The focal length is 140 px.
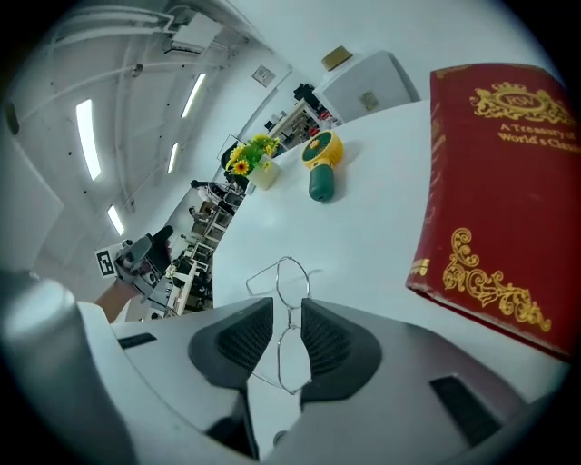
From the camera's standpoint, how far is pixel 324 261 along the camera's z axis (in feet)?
0.513

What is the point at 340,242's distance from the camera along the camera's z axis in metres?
0.150

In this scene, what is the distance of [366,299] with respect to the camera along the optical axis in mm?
99

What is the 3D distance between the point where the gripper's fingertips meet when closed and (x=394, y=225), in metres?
0.117

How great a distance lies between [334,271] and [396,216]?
8.2 centimetres

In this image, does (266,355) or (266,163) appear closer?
(266,355)

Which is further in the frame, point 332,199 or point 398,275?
point 332,199

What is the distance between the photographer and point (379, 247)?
0.365ft

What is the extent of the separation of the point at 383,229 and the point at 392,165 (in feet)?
0.286

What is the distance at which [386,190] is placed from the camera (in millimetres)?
130

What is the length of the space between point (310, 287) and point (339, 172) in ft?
0.602

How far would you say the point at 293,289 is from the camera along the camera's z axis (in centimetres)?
17.3

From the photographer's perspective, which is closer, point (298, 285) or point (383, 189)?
point (383, 189)

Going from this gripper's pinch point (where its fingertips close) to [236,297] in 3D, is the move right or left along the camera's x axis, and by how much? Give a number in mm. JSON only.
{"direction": "left", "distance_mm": 119}

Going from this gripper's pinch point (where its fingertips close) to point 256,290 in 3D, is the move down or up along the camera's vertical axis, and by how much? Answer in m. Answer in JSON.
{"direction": "down", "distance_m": 0.060}

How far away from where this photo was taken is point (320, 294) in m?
0.137

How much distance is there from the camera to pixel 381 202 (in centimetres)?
12.9

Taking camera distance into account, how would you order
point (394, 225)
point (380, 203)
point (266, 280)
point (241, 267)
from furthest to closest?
1. point (241, 267)
2. point (266, 280)
3. point (380, 203)
4. point (394, 225)

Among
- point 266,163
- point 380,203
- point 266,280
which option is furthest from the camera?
point 266,163

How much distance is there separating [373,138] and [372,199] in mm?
133

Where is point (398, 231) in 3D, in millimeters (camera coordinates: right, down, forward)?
(95, 1, 103)

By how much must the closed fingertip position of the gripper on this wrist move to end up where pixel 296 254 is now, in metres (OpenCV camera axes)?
(0.016, -0.016, 0.098)

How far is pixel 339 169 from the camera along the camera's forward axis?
0.216m

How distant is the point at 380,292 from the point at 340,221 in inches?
3.80

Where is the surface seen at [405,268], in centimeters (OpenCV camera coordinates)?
(8.9, 2.9, 8.6)

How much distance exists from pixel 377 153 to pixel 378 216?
0.111 meters

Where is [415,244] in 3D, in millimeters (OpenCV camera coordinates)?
(99, 11, 87)
